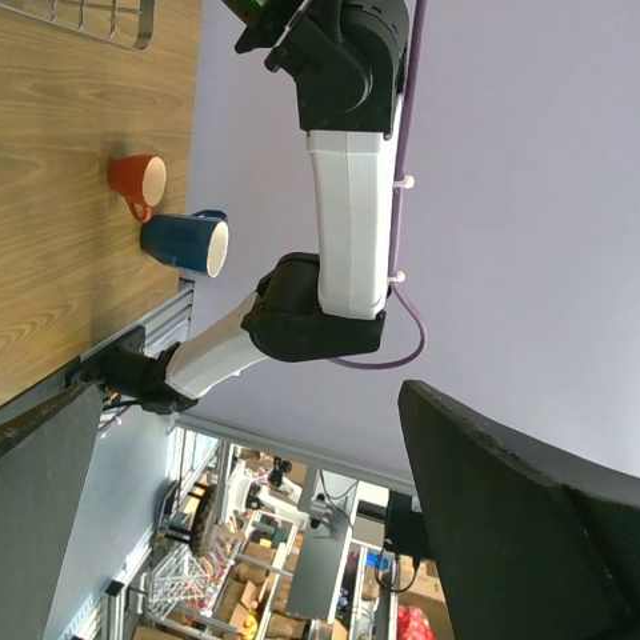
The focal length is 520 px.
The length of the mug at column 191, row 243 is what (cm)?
12.7 centimetres
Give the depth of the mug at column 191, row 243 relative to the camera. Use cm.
74.0 centimetres
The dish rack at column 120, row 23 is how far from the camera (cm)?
60.4 centimetres
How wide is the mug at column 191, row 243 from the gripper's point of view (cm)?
7.7 centimetres
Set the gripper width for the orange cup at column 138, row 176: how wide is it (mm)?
66 millimetres
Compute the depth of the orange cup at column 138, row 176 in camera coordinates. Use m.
0.632 metres
